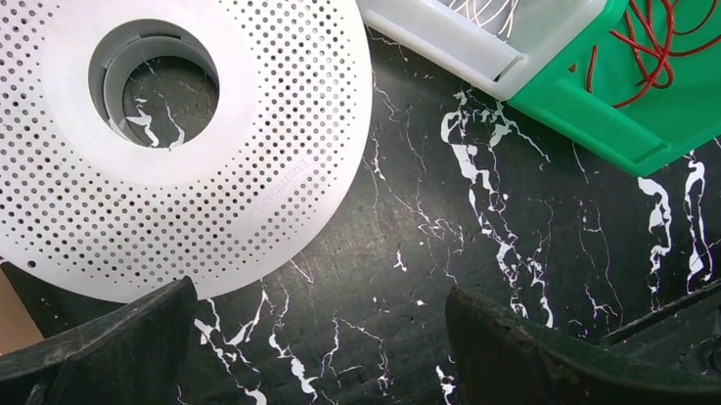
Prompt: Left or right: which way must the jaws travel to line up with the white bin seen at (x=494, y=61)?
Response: Relative to the gripper, the white bin seen at (x=494, y=61) is on the right.

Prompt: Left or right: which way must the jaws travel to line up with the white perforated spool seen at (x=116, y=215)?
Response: Relative to the gripper, the white perforated spool seen at (x=116, y=215) is on the left.

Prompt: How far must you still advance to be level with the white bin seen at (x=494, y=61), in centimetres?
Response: Measured along the approach axis, the fingertips are short of the white bin seen at (x=494, y=61) by 15 cm.

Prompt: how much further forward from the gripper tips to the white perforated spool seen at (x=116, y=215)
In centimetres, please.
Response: Counting only the direction the gripper points, the white perforated spool seen at (x=116, y=215) is ahead of the jaw tips by 5 cm.

